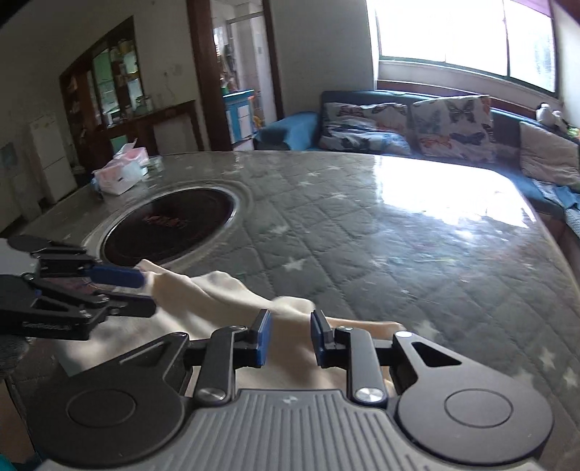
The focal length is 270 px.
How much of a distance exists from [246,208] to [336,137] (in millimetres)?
1408

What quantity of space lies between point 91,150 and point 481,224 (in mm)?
4690

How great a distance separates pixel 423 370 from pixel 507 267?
271 millimetres

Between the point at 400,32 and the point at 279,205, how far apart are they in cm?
271.8

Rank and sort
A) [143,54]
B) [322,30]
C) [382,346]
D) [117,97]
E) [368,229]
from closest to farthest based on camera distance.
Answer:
[382,346]
[368,229]
[322,30]
[143,54]
[117,97]

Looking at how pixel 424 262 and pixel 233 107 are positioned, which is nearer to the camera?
pixel 424 262

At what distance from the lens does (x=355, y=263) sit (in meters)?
0.27

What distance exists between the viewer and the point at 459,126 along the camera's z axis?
1391 mm

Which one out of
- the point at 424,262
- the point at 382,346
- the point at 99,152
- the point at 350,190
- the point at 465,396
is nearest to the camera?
the point at 465,396

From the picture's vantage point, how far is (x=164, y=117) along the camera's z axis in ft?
6.72

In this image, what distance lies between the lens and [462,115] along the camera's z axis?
1351mm

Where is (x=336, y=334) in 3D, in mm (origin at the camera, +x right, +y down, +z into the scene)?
(19, 34, 104)

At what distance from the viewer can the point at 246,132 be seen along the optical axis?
3410mm

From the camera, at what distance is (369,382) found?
0.06 metres

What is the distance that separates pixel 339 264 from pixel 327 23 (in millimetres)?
2119

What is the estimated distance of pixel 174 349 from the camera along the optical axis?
0.257ft

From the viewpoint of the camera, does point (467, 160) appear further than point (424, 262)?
Yes

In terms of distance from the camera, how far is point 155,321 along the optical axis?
21.1 cm

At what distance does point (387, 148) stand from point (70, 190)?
4.34m

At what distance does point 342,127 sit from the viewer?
1.65 m

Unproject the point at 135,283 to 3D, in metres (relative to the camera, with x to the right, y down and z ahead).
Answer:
(-0.141, 0.030, 0.218)

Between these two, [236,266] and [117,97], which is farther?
[117,97]

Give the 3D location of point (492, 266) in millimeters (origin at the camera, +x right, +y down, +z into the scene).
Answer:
(225, 17, 236)
